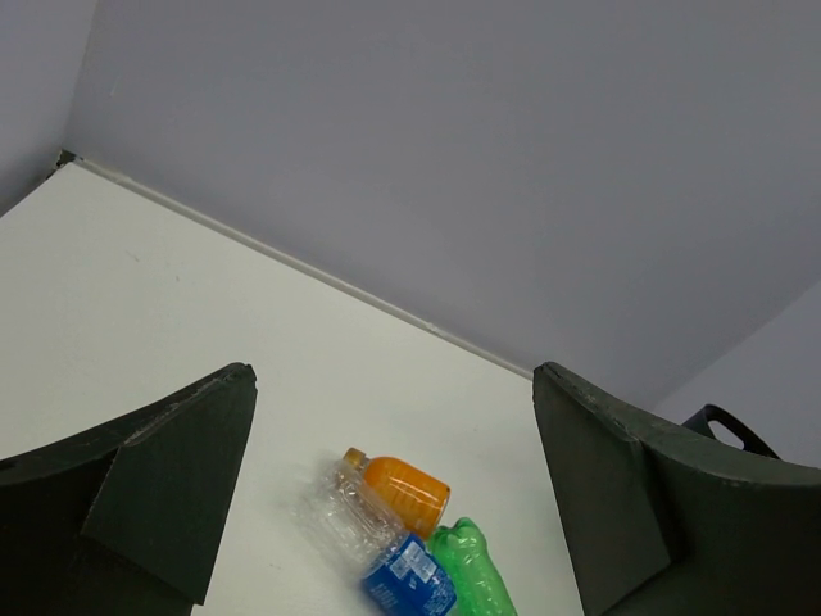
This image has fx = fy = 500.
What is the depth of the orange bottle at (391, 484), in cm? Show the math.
True span ≈ 11.5 cm
Edges: (346, 455), (440, 515)
Apparent span = sqrt((440 - 346)^2 + (515 - 455)^2) = 112 px
Depth = focal length * true span / apparent span = 500 * 11.5 / 112 = 51.3 cm
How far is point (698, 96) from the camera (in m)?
0.704
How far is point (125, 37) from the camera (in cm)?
61.6
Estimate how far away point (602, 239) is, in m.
0.835
